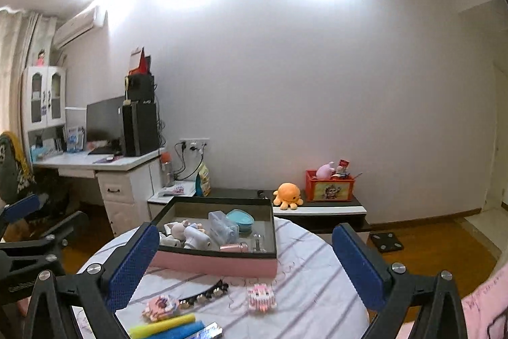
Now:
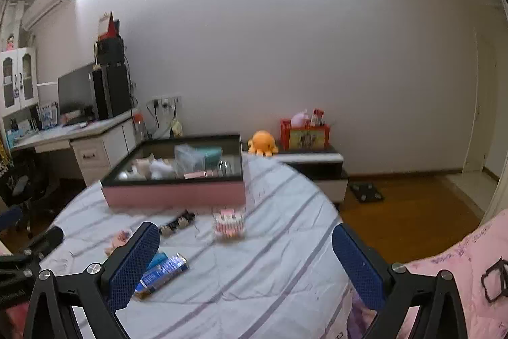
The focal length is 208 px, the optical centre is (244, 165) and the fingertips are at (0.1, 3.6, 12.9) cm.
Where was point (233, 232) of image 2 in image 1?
[266, 307]
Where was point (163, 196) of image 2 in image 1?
[198, 264]
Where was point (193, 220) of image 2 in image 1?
[227, 290]
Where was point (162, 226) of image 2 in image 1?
[198, 294]
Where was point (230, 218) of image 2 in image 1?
[263, 294]
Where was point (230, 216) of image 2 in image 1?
[263, 292]
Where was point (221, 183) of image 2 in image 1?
[255, 259]
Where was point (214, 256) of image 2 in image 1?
[246, 327]
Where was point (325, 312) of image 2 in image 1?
out of view
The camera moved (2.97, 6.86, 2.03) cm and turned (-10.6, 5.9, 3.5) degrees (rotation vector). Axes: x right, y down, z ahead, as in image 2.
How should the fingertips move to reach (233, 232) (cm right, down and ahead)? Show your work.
Same point in image 1: (266, 307)
Lens distortion: too large to triangulate
Depth: about 27.2 cm
Right of the camera: about -1.4 cm
Down from the camera: about 9.0 cm
From the fingertips = (right, down, depth) - fingertips = (-1.4, 9.0, 27.2) - (0.1, 3.6, 12.9) = (-1.5, 5.4, 14.3) cm
Between the fingers? no
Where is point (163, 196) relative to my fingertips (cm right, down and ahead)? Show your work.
Same point in image 1: (198, 264)
Lens distortion: too large to triangulate
Depth: about 34.3 cm
Right of the camera: about -14.1 cm
Down from the camera: about 5.4 cm
From the fingertips = (right, down, depth) - fingertips = (-14.1, 5.4, 34.3) - (0.1, 3.6, 12.9) = (-14.2, 1.8, 21.4) cm
Between the fingers? no
